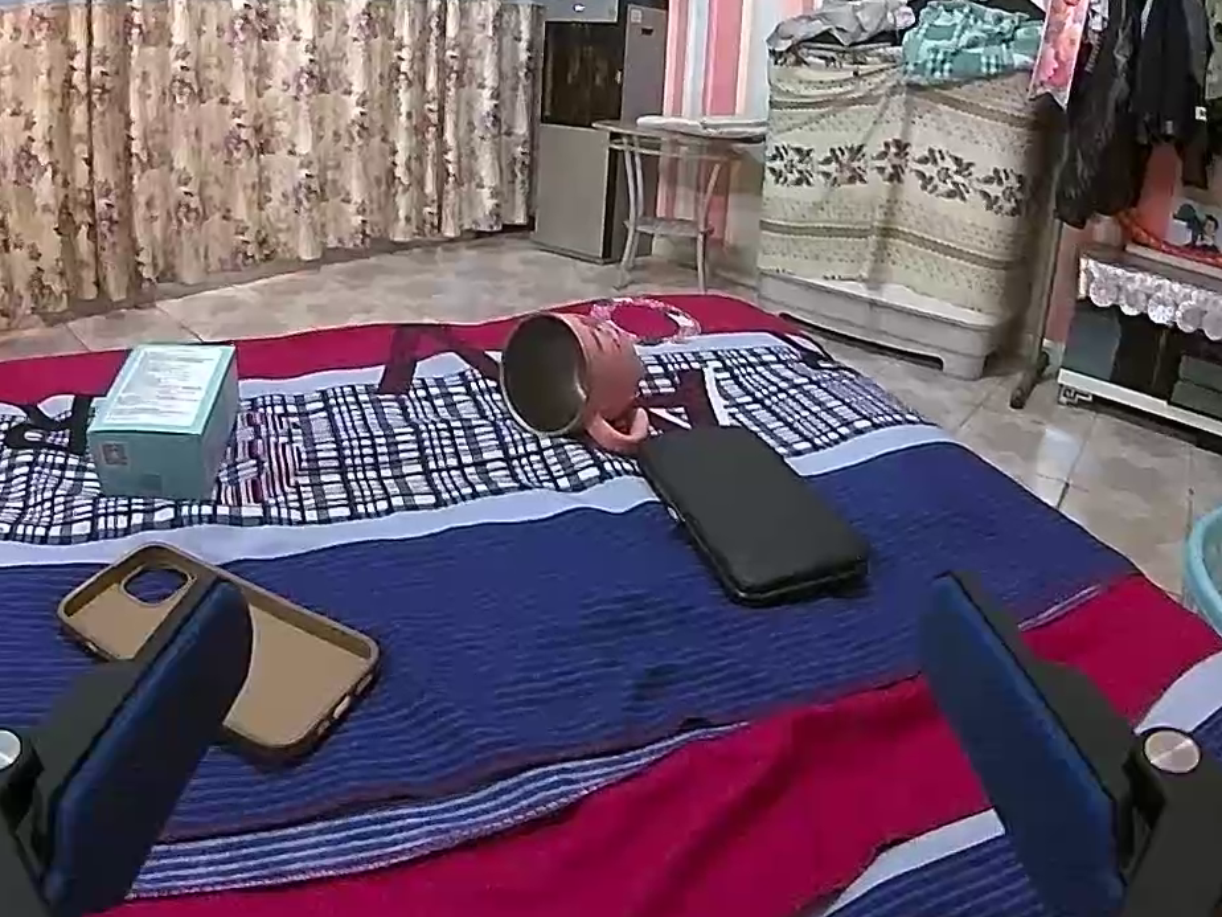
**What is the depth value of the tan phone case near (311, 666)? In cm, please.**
31.2 centimetres

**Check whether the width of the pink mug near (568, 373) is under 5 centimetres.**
No

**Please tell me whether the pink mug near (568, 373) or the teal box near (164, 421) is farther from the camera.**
The pink mug

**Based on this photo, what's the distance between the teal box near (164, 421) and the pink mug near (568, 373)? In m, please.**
0.246 metres

